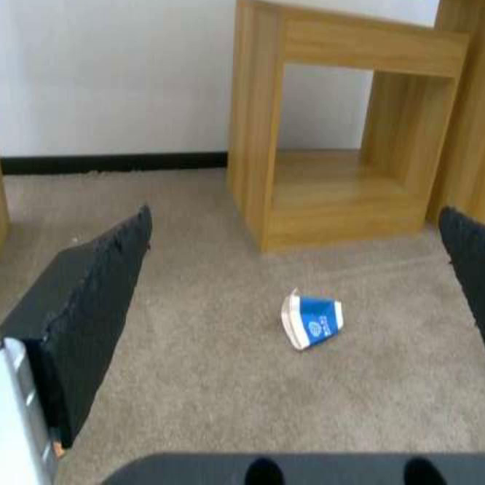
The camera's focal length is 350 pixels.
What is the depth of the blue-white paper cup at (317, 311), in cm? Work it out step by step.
Physical size: about 12.6 cm
Edges: (283, 326), (339, 302)
Size in the image = sqrt((339 - 283)^2 + (326 - 302)^2) = 61 px
Depth = focal length * physical size / size in the image = 350 * 12.6 / 61 = 72.3 cm
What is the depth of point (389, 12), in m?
1.391
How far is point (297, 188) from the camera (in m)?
1.086
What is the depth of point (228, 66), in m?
1.245
